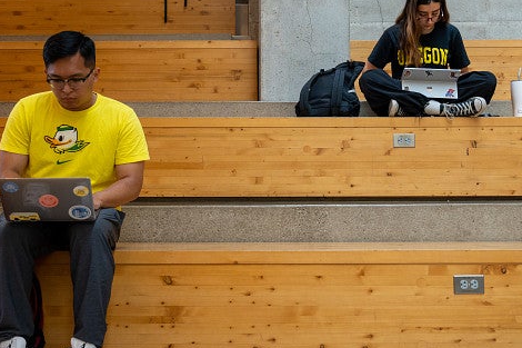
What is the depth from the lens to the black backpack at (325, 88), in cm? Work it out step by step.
Edges: (294, 106), (360, 106)
Actual size parallel to the image plane ≈ 27.4 cm
Size in the image = 360 − 294 = 66 px
Focal length ≈ 870 px
Distance from the camera = focal length × actual size / size in the image = 870 × 27.4 / 66 = 361.2 cm
